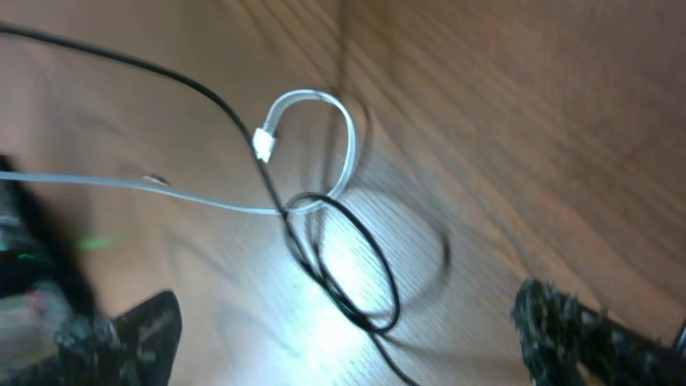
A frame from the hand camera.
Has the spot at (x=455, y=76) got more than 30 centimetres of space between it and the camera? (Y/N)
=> N
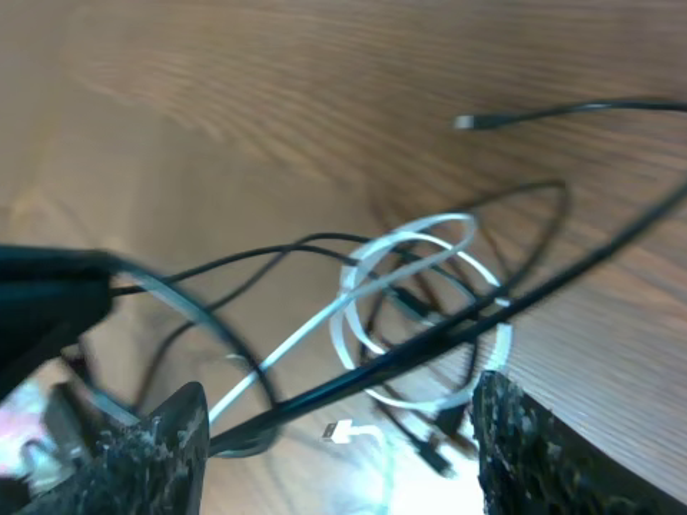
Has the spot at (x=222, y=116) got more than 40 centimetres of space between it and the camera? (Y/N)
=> Y
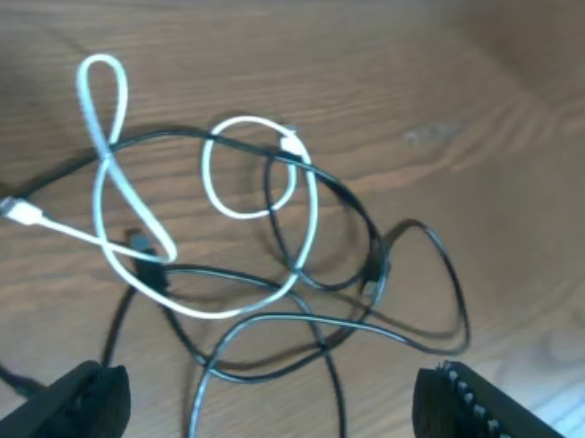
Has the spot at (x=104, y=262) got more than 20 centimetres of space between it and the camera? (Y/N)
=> Y
